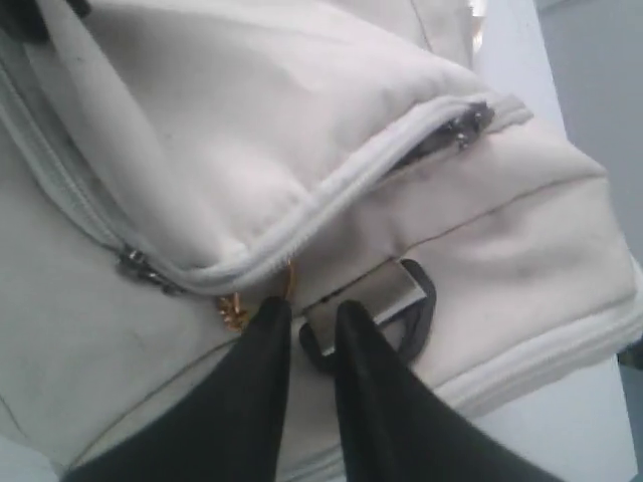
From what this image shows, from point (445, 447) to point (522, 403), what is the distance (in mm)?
405

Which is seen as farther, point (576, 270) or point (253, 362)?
point (576, 270)

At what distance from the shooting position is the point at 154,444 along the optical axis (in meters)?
0.06

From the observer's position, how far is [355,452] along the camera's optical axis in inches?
3.63

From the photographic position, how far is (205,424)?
0.07 metres

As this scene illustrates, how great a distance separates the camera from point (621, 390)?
1.573 feet

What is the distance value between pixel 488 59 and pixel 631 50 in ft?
1.44

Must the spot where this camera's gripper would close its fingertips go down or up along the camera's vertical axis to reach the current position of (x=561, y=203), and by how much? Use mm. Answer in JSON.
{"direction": "up", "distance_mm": 37}

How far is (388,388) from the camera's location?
0.08 metres

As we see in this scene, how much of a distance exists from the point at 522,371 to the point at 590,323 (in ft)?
0.09

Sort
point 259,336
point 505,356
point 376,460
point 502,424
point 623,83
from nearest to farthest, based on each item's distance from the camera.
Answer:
point 376,460 → point 259,336 → point 505,356 → point 502,424 → point 623,83

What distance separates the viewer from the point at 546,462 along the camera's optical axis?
0.43 meters

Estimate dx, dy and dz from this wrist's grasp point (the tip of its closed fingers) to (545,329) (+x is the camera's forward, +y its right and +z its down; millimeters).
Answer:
(29, 68, 2)

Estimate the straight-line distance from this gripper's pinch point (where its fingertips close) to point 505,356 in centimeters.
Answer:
6.1

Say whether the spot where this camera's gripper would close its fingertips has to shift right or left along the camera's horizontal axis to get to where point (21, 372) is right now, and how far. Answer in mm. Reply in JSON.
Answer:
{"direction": "left", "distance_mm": 70}

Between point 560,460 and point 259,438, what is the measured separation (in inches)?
18.37

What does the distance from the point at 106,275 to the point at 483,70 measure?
387 mm

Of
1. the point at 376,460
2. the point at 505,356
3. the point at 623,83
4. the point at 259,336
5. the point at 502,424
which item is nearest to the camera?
the point at 376,460

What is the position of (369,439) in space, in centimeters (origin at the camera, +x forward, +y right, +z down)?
(7.6, 0.8, 3.4)

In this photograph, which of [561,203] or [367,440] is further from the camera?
[561,203]

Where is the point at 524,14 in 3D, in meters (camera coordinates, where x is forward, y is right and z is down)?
(0.457, 0.187, -0.186)

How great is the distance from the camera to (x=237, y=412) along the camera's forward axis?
0.07 metres

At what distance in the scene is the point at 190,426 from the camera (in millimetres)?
69

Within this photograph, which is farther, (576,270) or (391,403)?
(576,270)

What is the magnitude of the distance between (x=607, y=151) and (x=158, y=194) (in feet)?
2.86

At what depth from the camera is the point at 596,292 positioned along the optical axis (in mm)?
154

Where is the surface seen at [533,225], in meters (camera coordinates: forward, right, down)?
(0.159, 0.068, 0.002)
